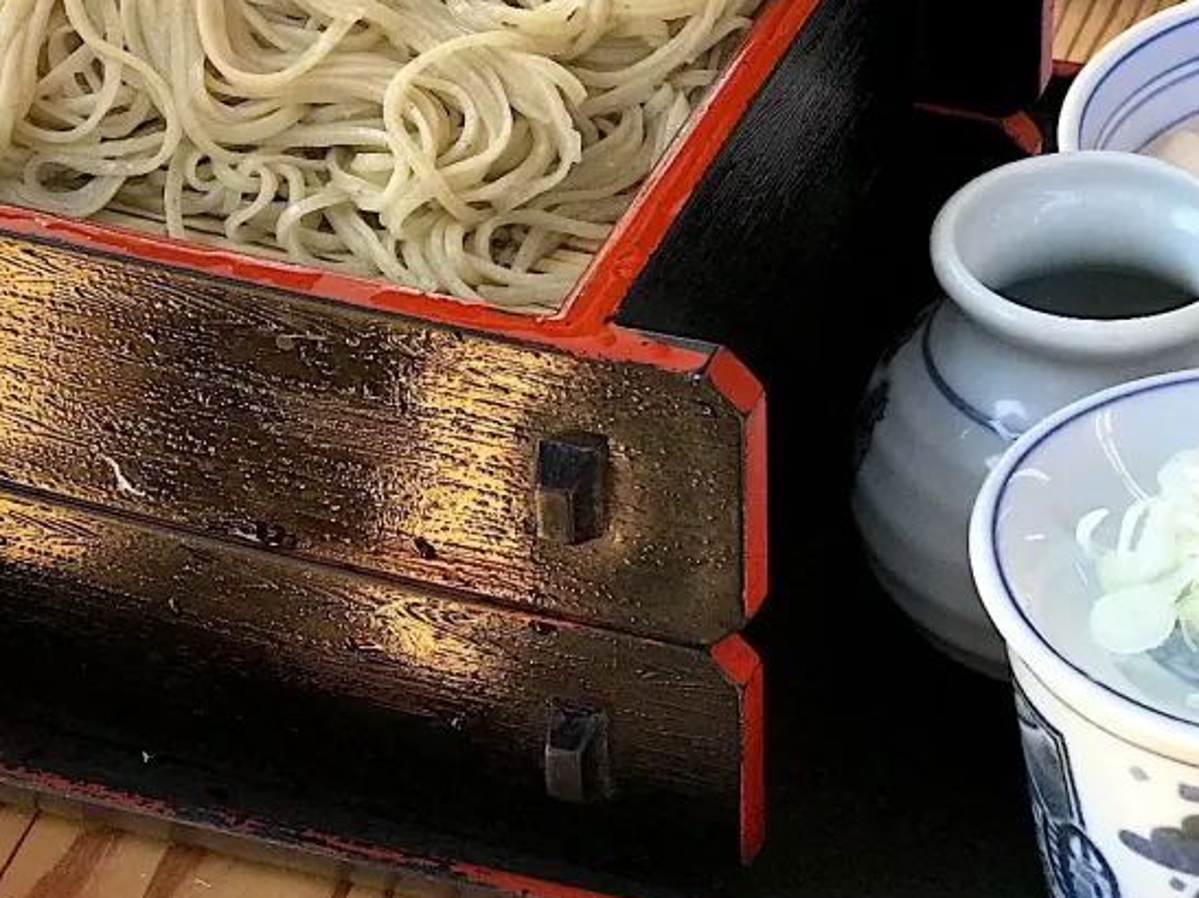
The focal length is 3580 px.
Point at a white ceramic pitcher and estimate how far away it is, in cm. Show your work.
Location: (1042, 347)
Edges: (871, 561), (1186, 176)
Size in pixels = √((1186 - 871)² + (561 - 176)²) = 497 px
Real size ≈ 9.0 cm
Depth = focal length · real size / size in pixels = 3580 · 9.0 / 497 = 64.8 cm
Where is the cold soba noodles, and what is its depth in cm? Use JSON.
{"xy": [345, 25], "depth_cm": 66.2}
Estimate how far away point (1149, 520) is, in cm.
59.1
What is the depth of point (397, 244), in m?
0.638
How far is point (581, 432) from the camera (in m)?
0.589
